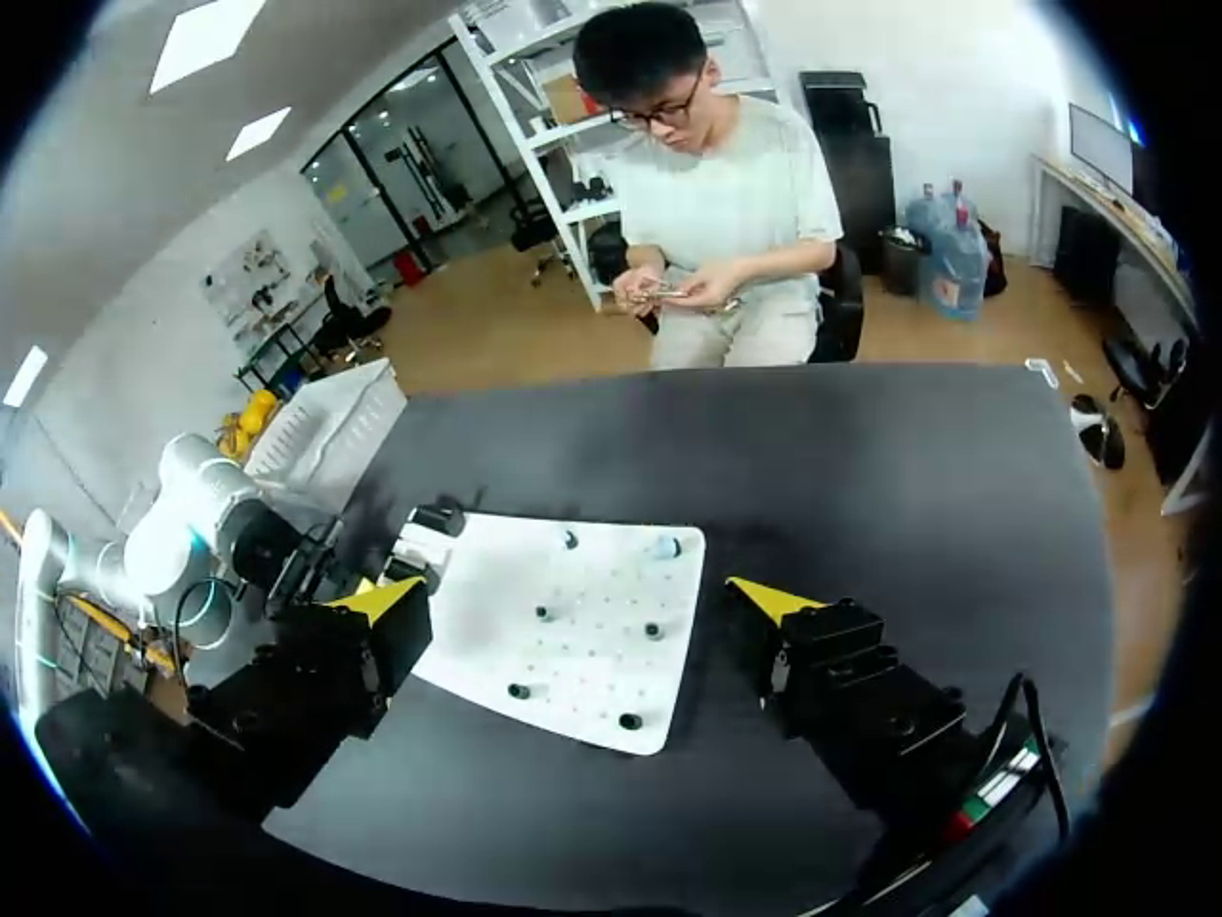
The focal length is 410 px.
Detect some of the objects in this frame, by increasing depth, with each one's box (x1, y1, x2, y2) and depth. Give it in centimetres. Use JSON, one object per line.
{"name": "white pegboard", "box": [395, 514, 705, 755], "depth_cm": 25.7}
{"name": "white plastic crate", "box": [244, 359, 407, 514], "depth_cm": 65.1}
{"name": "black office chair", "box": [808, 245, 865, 363], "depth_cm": 68.2}
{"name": "black office chair", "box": [510, 201, 575, 287], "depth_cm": 232.3}
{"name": "black office chair", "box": [311, 277, 391, 363], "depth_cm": 304.4}

